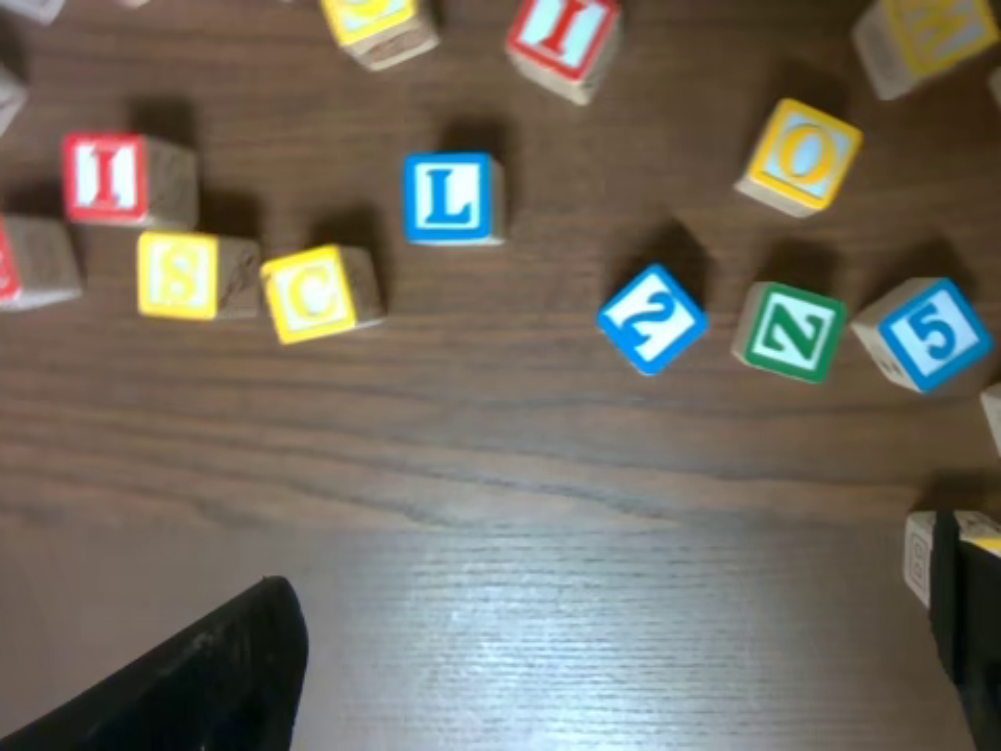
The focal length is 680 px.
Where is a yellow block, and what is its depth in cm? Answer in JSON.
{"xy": [305, 280], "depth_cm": 24.4}
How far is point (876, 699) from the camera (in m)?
0.28
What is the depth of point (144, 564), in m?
0.29
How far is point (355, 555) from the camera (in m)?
0.29
